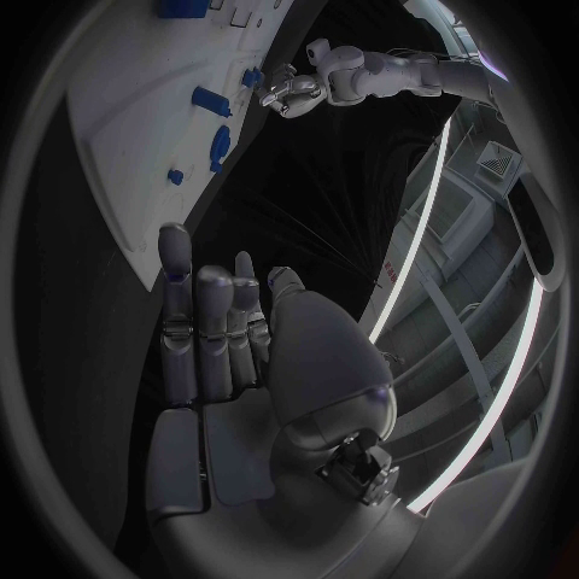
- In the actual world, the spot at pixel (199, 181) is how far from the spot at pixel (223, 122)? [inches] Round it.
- Best guess: 4 in.
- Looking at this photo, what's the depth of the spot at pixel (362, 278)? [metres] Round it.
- 1.30 m or so.
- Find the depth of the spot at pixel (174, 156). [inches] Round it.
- Around 5 in.
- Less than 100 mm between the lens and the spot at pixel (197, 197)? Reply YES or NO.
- NO.
